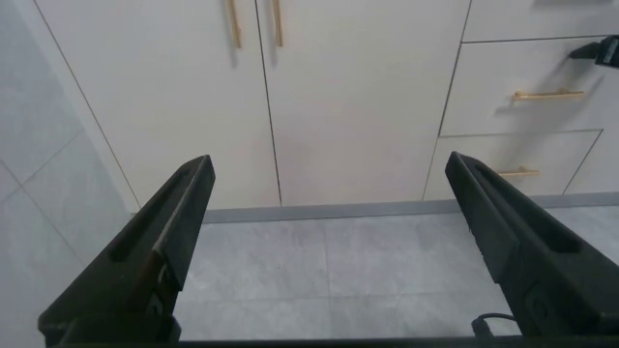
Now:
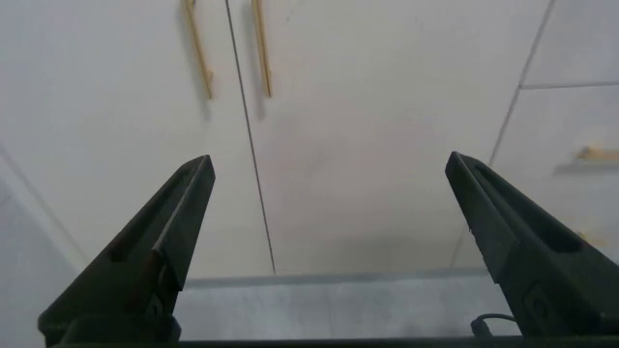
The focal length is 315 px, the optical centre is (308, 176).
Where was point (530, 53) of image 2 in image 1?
[464, 16]
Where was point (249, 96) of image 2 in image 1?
[265, 46]
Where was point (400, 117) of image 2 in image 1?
[374, 65]
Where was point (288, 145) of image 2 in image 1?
[293, 86]
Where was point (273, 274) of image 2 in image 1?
[279, 204]
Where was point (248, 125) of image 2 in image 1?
[264, 69]
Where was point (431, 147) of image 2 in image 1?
[399, 90]
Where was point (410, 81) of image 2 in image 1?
[380, 36]
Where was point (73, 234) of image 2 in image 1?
[126, 162]
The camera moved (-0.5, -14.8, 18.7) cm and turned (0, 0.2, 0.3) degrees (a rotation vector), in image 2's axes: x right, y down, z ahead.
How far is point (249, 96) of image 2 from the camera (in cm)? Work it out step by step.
In image 1: (265, 46)
Lens distortion: small
Corrected for the turn = (265, 46) rotated by (0, -0.2, -0.3) degrees = (263, 46)
Shift in y = 46 - 96 = -50 px
Pixels from centre = 46 - 176 = -130 px
Depth = (focal length · move down - pixels from centre · move ahead) / shift = (315 · (-14.8) - (-130) · 18.7) / (-50) = (-4662 - (-2431)) / (-50) = -2231 / (-50) = 44.6 cm
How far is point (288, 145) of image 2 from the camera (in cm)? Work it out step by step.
In image 1: (293, 86)
Lens distortion: small
Corrected for the turn = (293, 86) rotated by (0, -0.2, -0.3) degrees = (291, 86)
Shift in y = 86 - 145 = -59 px
Pixels from centre = 86 - 176 = -90 px
Depth = (focal length · move down - pixels from centre · move ahead) / shift = (315 · (-14.8) - (-90) · 18.7) / (-59) = (-4662 - (-1683)) / (-59) = -2979 / (-59) = 50.5 cm
